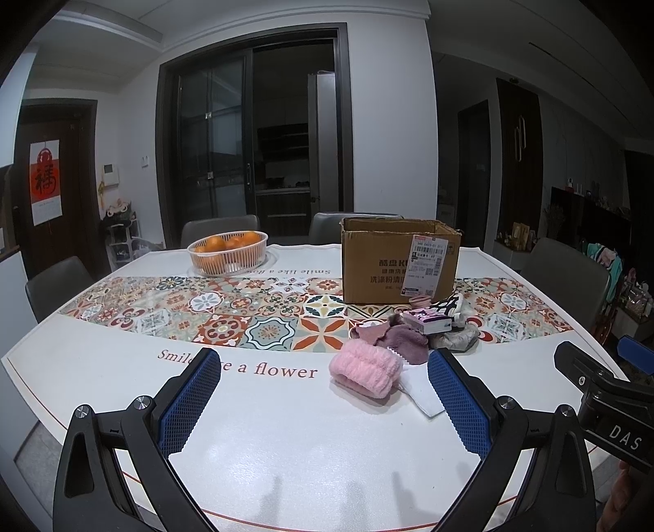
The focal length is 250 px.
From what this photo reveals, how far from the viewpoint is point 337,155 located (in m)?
1.607

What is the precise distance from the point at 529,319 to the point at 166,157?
237.9cm

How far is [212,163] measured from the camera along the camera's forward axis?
168.3 cm

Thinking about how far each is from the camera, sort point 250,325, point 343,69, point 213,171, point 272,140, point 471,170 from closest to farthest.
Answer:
point 250,325
point 343,69
point 213,171
point 471,170
point 272,140

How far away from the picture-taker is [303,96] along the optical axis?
2.996 metres

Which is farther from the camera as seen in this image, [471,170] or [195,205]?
[471,170]

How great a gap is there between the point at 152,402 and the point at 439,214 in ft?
13.046

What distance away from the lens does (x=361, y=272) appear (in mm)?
474

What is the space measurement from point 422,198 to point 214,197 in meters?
1.560

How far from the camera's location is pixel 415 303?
45.6cm

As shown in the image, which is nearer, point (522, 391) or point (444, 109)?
point (522, 391)

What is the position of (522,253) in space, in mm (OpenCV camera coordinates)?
(2005, -247, 1959)

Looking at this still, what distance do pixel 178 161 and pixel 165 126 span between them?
0.350 metres

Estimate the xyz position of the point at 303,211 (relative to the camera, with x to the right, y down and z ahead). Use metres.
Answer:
(-0.303, -0.955, 3.522)

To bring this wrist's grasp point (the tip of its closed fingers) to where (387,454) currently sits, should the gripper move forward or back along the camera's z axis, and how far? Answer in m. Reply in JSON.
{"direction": "forward", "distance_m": 0.079}

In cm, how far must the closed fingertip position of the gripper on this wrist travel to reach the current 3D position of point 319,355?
25.1

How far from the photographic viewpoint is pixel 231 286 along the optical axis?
60.3 centimetres

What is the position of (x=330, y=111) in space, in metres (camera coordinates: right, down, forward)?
(0.045, -1.195, 1.526)

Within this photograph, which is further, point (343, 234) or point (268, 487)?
point (343, 234)

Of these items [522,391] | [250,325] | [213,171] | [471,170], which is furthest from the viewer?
[471,170]

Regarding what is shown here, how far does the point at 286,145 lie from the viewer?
339.0cm

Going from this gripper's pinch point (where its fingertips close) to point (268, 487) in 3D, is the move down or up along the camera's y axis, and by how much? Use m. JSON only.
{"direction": "down", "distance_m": 0.168}

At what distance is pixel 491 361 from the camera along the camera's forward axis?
1.044 ft

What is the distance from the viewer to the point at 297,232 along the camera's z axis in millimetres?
3609

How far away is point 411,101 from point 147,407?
186.5cm

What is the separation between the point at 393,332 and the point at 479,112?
3491 mm

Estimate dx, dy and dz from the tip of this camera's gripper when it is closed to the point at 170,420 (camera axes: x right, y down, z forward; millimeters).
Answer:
(-50, 12, -70)
